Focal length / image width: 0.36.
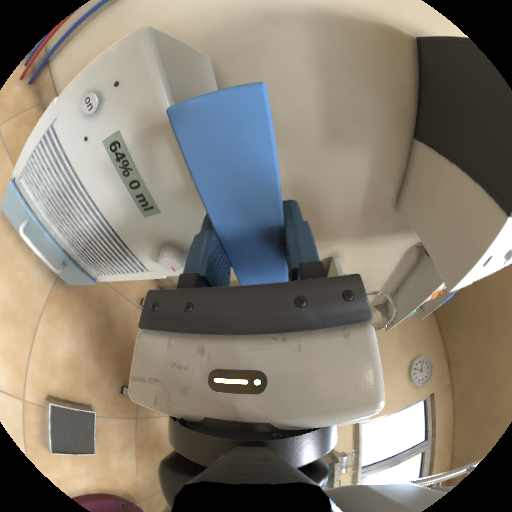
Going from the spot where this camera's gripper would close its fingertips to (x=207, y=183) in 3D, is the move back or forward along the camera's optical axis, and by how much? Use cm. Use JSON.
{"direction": "back", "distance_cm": 5.1}

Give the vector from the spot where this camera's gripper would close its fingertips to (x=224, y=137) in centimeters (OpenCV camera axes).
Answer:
(-1.2, -2.5, -6.8)

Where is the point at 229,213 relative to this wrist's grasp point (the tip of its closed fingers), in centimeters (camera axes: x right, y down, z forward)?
(-1.3, 0.0, -3.7)

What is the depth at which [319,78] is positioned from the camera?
0.241 meters

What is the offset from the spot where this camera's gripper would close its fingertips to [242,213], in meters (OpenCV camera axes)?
(-0.006, 0.000, -0.037)

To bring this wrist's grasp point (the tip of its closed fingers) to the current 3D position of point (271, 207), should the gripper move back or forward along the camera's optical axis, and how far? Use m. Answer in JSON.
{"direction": "back", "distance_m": 0.040}

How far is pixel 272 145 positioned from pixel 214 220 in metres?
0.050

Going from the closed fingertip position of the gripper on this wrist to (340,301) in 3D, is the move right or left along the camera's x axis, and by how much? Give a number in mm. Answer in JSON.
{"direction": "right", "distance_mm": 31}

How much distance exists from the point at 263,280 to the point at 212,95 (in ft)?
0.413

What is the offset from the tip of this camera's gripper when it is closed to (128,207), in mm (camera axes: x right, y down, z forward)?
(-157, -38, 54)

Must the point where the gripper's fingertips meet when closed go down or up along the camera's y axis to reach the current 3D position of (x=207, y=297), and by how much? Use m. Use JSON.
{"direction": "down", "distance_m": 0.038}

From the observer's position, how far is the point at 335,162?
401 mm

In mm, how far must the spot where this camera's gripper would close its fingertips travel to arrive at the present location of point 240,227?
31

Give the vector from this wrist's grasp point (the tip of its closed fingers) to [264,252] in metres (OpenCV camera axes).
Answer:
(0.006, 0.019, -0.012)

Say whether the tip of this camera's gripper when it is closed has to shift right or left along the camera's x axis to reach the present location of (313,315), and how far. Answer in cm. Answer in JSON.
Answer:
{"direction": "right", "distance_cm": 2.0}

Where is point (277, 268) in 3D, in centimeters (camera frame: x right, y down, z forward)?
(1.5, 0.9, 13.1)

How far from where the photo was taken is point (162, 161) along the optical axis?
5.73 inches

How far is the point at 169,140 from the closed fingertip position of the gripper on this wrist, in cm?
11.3

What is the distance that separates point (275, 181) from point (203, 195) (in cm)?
3.5

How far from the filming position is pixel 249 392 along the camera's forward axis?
4.4 cm
